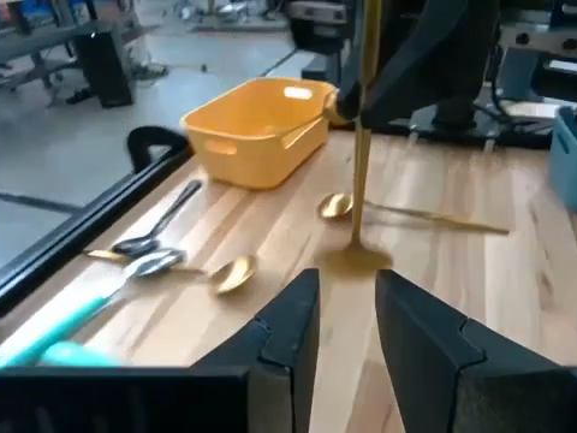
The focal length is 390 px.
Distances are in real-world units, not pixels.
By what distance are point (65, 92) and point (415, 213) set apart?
160.49 inches

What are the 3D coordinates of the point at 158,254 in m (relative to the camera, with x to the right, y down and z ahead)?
(-0.134, 0.039, 0.411)

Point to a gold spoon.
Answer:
(361,181)

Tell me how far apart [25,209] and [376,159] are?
2.247 meters

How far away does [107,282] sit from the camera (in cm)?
39.5

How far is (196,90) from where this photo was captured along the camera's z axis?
11.412 ft

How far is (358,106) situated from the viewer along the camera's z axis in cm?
17.5

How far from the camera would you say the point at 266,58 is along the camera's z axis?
402.5 centimetres

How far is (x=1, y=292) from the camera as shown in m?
0.372

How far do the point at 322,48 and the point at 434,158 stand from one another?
335mm

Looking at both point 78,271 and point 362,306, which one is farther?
point 78,271

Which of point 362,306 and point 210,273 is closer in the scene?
point 362,306

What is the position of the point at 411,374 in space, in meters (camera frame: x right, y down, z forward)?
(0.025, 0.032, 0.077)

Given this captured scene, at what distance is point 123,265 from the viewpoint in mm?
413

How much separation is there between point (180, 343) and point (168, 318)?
3.2 cm

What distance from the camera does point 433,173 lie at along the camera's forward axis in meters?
0.504

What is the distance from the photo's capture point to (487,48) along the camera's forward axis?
17.9cm

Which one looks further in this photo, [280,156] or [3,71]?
[3,71]
